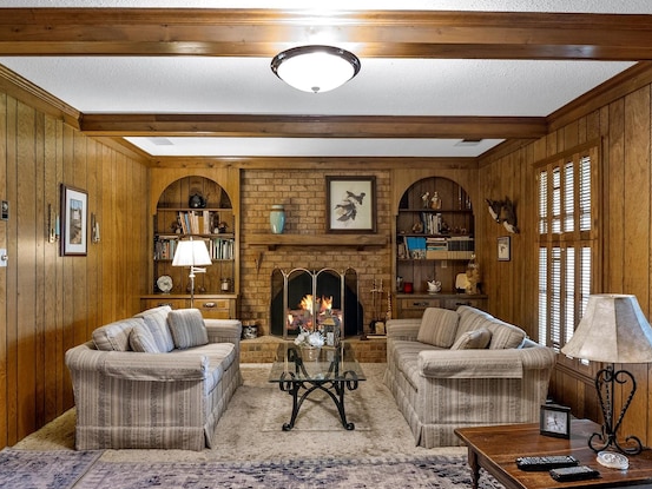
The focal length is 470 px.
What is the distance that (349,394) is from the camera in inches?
177

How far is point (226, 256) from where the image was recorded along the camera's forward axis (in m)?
6.17

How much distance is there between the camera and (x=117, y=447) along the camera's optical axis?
10.4 ft

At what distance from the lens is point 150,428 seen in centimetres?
317

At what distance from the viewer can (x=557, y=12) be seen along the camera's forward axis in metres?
2.44

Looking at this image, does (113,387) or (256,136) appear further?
(256,136)

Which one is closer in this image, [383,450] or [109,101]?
[383,450]

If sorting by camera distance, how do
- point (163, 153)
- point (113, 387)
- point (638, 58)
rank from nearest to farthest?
point (638, 58) < point (113, 387) < point (163, 153)

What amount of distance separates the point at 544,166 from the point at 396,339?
2.17 metres

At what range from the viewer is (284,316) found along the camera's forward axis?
6.01 meters

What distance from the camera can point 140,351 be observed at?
3.32 m

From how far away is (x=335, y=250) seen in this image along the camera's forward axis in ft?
20.5

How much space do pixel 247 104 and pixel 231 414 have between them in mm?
2569

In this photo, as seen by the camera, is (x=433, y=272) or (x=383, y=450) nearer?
(x=383, y=450)

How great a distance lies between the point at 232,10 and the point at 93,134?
2.55 meters

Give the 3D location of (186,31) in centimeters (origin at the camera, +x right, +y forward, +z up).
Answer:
(-70, 238, 107)

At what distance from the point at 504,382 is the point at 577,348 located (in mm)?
1446

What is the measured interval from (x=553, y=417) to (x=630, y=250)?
1.75 m

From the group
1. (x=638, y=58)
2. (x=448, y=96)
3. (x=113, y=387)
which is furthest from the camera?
(x=448, y=96)

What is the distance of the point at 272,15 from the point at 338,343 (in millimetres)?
2992

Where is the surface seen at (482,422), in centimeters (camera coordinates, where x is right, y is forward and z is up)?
(109, 332, -125)

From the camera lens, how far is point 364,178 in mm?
6245

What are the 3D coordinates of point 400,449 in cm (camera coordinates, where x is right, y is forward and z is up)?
(51, 324, -141)
